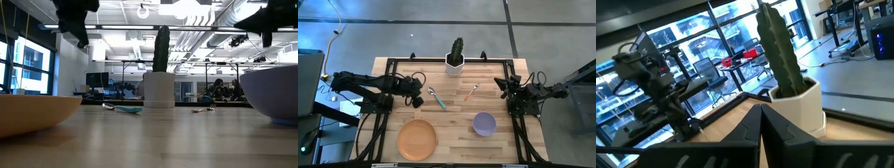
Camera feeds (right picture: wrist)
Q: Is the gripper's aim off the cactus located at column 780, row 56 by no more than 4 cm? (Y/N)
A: N
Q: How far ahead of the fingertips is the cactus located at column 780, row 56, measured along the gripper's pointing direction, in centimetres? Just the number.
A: 26.5
